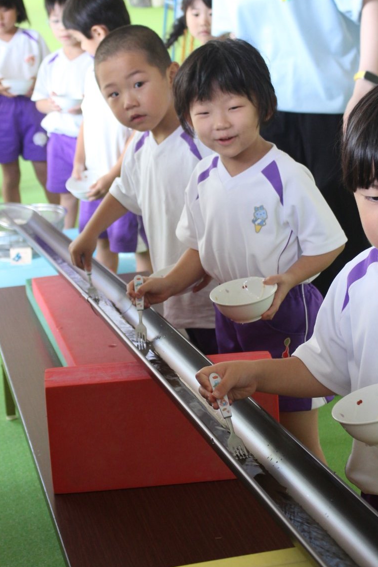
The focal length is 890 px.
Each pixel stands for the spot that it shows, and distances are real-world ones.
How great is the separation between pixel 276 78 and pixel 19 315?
1.03m

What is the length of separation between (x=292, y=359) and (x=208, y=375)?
0.67 feet

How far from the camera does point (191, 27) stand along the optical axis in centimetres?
389

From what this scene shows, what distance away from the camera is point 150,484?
146 cm

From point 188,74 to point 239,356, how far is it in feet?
2.11

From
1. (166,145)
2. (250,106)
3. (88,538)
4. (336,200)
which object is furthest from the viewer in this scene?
(336,200)

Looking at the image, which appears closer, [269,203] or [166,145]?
[269,203]

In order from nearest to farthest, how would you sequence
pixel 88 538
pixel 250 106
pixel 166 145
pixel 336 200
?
pixel 88 538, pixel 250 106, pixel 166 145, pixel 336 200

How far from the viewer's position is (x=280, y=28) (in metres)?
2.59

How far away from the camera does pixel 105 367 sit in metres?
1.48

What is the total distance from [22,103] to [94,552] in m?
3.46

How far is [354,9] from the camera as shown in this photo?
8.22 feet

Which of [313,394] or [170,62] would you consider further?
[170,62]

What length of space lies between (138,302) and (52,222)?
1.93 meters

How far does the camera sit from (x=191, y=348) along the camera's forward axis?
1.40 metres

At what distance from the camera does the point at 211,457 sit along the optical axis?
4.75 feet

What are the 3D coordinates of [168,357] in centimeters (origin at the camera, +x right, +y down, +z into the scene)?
(-3, 12, 140)

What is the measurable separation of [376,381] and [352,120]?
1.22 feet

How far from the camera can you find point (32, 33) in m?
4.53

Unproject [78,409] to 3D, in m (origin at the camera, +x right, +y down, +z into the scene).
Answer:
(-0.18, 0.20, 1.43)

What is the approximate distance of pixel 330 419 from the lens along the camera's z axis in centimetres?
260

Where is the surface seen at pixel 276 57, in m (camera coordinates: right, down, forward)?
(0.26, -0.67, 2.62)
